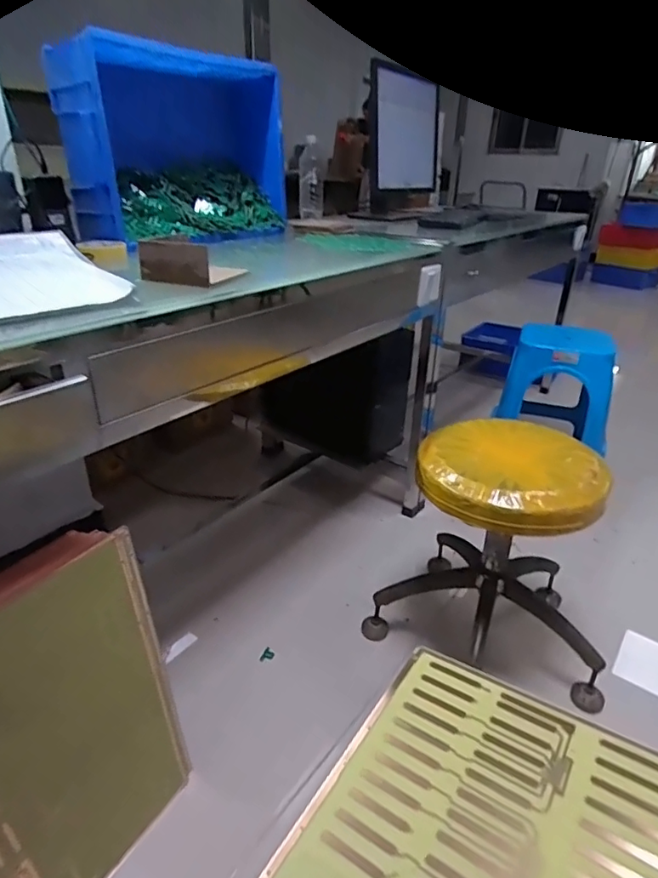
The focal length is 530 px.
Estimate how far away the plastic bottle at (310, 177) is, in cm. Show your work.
Edge pixels: (311, 134), (310, 219)
Physical size ≈ 24.5 cm
Size in pixels = √((311 − 310)² + (219 − 134)²) = 85 px
Depth = focal length × physical size ÷ size in pixels = 530 × 24.5 ÷ 85 = 152.8 cm
